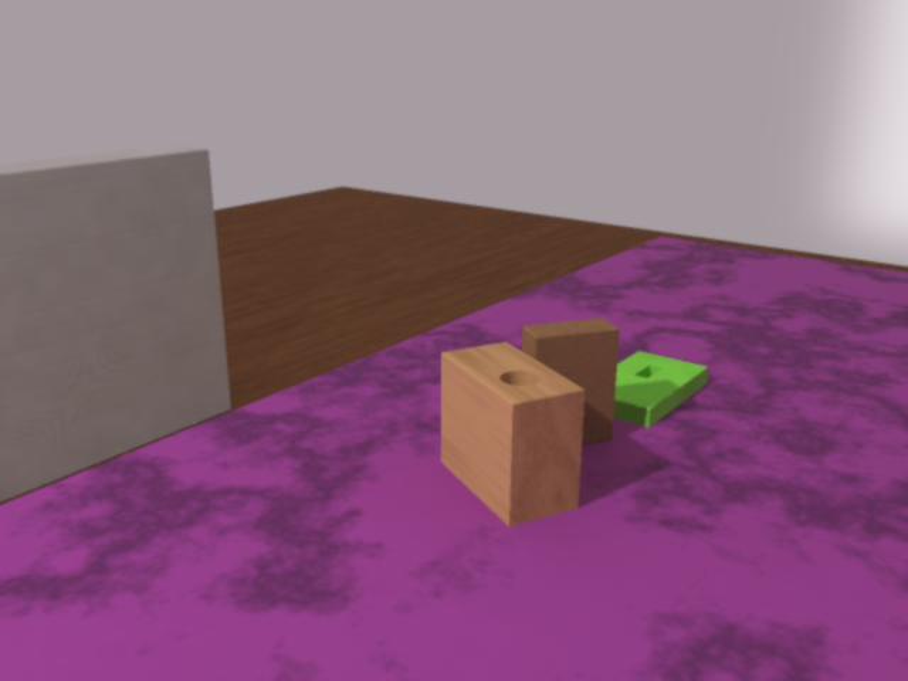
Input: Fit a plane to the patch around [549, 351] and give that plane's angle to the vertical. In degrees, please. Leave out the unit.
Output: 0
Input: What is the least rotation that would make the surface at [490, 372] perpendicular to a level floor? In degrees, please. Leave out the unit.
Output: 90
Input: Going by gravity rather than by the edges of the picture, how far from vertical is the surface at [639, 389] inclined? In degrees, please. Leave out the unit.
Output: 90
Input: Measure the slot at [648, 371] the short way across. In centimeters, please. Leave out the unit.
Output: 0.8
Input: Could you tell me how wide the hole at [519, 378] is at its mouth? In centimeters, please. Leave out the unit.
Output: 1.6
